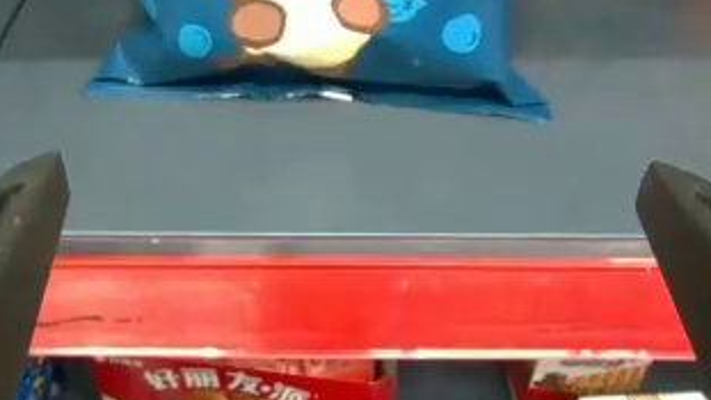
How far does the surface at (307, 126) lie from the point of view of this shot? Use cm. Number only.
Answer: 30.8
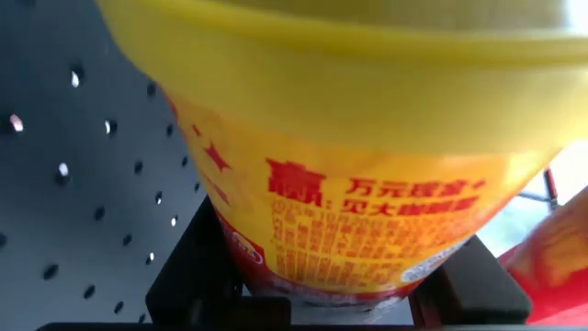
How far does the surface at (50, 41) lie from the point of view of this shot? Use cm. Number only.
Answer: 9.2
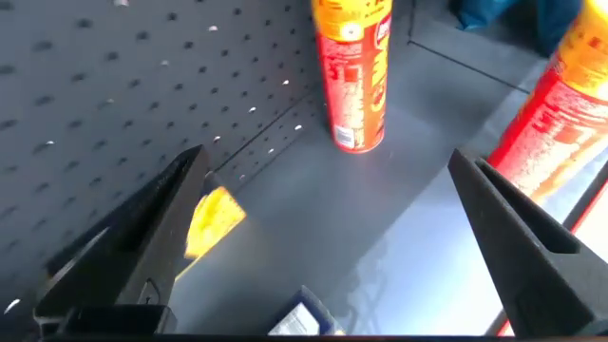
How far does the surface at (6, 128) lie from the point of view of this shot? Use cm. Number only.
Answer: 20.0
